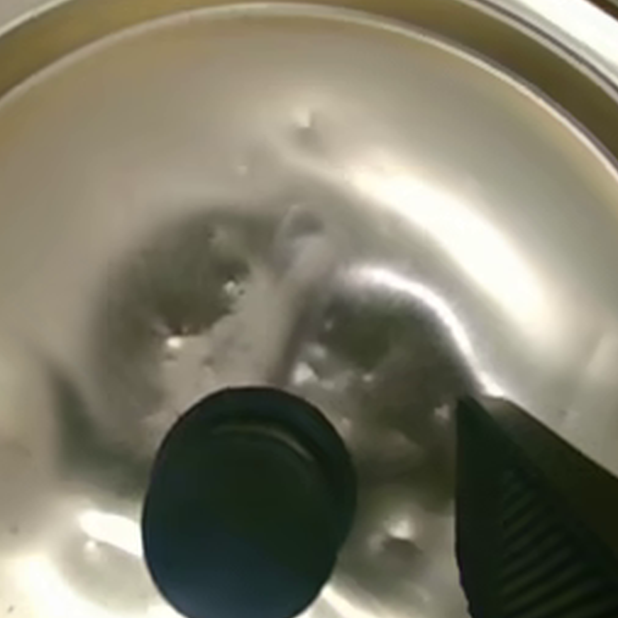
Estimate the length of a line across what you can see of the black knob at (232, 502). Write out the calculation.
True span ≈ 2.4 cm
Opposite edges: (151, 467), (339, 549)
Span in the image = √((339 − 151)² + (549 − 467)²) = 205 px
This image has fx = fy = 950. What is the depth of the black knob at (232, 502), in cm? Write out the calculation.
Depth = focal length × true span / span in the image = 950 × 2.4 / 205 = 11.1 cm
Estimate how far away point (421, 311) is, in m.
0.133
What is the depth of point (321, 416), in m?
0.130
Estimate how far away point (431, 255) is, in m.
0.134
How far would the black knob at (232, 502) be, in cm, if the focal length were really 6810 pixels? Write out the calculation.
Depth = focal length × true span / span in the image = 6810 × 2.4 / 205 = 79.7 cm
